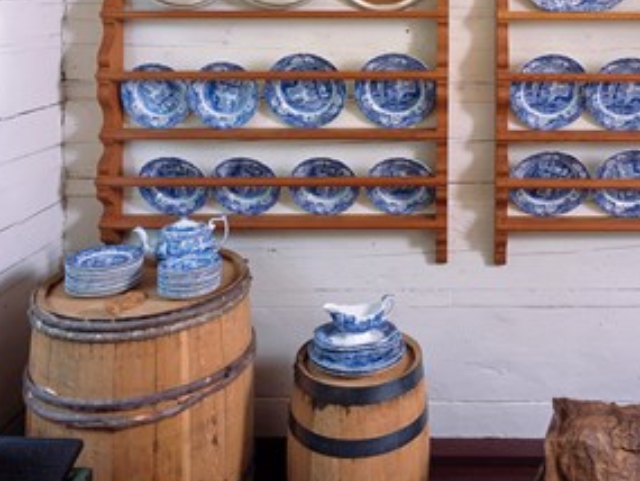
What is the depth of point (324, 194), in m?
2.189
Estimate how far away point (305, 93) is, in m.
2.170
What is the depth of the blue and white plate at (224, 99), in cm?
216.0
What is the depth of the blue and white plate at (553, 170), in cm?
219.3
